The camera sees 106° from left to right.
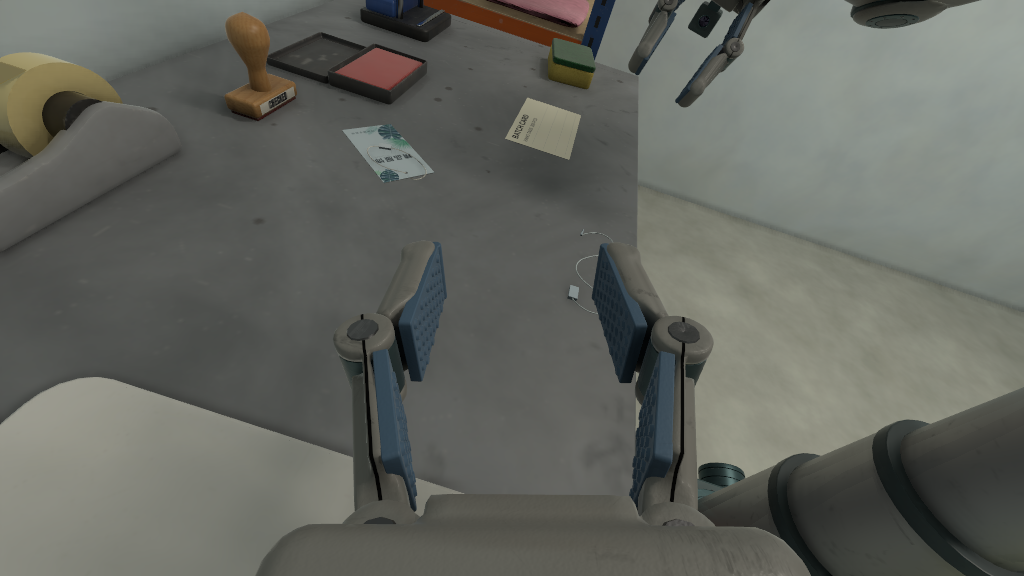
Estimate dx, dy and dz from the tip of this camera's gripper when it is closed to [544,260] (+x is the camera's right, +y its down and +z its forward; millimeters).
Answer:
(24, -23, 184)

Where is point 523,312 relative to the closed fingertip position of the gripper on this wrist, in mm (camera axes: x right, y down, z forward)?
(5, 17, 143)

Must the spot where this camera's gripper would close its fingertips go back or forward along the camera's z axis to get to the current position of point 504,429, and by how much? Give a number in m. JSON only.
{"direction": "forward", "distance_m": 0.084}

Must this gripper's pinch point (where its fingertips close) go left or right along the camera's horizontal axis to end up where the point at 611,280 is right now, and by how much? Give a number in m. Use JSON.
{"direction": "right", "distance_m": 0.029}

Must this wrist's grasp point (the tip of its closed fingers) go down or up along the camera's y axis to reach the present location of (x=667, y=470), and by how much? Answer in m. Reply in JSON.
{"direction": "down", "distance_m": 0.035}

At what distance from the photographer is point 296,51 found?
459 millimetres

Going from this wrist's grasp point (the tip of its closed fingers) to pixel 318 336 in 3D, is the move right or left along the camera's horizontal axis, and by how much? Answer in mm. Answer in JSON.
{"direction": "left", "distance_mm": 118}

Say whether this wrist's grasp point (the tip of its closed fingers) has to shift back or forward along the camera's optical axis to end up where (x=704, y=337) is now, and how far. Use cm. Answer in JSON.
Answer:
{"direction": "back", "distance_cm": 3.8}

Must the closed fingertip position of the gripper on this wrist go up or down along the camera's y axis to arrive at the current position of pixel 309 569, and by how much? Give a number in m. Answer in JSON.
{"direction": "down", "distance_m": 0.034}

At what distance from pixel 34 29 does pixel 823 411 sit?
1963 millimetres

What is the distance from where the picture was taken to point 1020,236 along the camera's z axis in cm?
192.9

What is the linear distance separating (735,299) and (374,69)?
5.680 ft

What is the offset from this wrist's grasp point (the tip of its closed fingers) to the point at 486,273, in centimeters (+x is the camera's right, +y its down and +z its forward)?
(-2.2, -1.1, 16.0)

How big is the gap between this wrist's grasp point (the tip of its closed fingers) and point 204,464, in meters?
0.153

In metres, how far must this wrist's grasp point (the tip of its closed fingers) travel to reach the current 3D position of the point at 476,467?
0.117

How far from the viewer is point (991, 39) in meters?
1.468

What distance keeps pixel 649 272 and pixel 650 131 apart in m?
0.779

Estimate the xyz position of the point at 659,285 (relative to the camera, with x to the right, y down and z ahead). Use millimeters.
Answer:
(629, -11, 1665)

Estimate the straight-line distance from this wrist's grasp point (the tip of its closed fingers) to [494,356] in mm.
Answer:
122

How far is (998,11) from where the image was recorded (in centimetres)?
141.4
